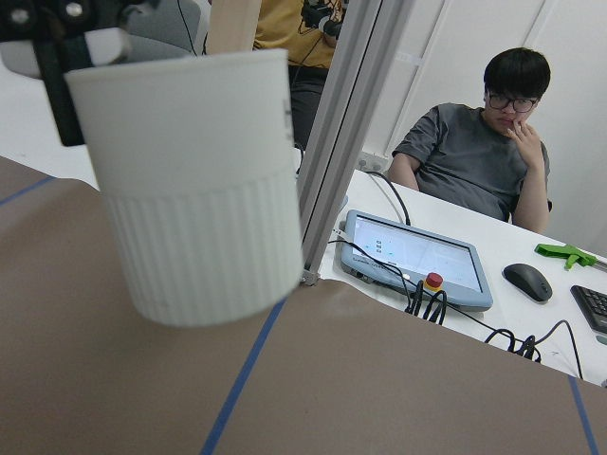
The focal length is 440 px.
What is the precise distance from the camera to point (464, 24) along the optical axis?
210.2cm

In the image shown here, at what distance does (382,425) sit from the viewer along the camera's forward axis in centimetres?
45.4

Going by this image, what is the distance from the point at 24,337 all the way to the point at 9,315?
3.6 centimetres

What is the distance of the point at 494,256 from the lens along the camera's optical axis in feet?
3.444

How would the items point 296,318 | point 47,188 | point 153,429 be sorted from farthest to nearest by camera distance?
point 47,188
point 296,318
point 153,429

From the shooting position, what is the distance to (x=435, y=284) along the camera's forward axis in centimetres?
80.3

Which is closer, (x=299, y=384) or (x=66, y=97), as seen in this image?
(x=66, y=97)

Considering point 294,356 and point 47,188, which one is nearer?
point 294,356

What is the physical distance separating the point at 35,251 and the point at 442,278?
2.235 feet

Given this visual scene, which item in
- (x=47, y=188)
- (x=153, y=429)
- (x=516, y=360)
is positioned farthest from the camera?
(x=47, y=188)

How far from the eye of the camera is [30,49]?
0.740ft

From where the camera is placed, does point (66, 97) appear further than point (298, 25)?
No

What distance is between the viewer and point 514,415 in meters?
0.510

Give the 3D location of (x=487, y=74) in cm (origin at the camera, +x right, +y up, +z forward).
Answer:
(60.3, 50.0, 144.2)

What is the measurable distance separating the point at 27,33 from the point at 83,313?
33.0cm

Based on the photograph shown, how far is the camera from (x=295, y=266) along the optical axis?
26.2cm

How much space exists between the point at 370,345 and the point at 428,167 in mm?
1116

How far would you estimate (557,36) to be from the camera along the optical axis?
2.047 m

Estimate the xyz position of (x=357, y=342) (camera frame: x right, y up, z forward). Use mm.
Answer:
(65, -144, 542)

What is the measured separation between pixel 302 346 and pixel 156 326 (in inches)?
6.55

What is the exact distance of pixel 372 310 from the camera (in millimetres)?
601

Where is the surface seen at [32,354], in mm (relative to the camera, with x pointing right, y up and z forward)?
(-260, -122, 417)

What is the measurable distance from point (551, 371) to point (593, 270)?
2.191 ft
